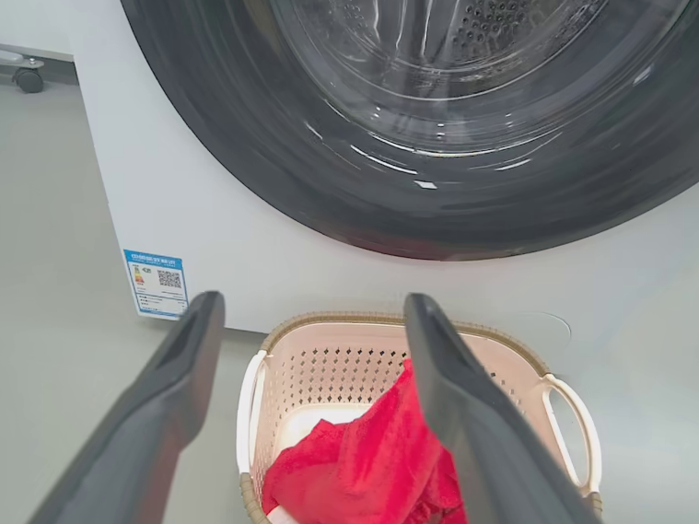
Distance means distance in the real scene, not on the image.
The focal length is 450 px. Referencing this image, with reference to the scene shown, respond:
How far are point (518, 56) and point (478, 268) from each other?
0.199m

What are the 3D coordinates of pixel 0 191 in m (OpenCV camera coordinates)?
(-0.575, -0.115, 0.692)

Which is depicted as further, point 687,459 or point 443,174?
point 687,459

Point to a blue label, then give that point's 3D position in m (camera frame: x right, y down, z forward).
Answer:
(155,282), at (-0.222, 0.024, 0.504)

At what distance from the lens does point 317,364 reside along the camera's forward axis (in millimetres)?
471

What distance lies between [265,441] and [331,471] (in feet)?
0.296

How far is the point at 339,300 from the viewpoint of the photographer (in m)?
0.505

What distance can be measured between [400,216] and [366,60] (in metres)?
0.132

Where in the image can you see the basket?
(565, 397)

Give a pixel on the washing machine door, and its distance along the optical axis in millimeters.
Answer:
(250, 122), 338 millimeters

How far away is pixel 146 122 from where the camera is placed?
1.198 feet

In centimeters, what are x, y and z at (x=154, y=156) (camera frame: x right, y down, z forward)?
(-17.5, -9.4, 38.8)

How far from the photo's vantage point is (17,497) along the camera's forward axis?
40.8 centimetres

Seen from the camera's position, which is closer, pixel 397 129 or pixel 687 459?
pixel 397 129

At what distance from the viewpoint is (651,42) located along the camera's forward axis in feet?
1.055

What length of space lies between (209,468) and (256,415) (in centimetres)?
14.0

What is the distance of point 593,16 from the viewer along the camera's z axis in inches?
12.94

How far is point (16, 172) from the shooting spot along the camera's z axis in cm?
72.9

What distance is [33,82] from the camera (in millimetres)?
898
